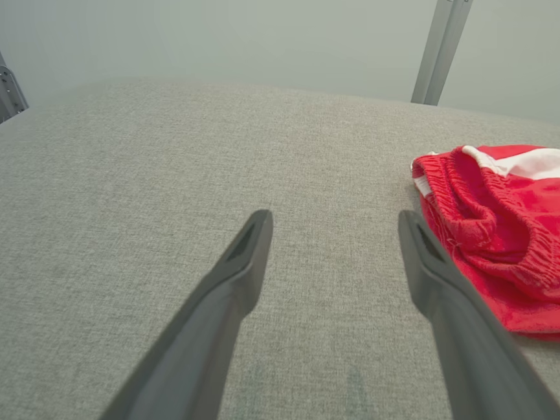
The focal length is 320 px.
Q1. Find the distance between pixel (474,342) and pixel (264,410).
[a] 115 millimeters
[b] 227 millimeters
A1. a

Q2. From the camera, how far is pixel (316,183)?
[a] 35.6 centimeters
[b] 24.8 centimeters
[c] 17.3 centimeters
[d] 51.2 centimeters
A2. b

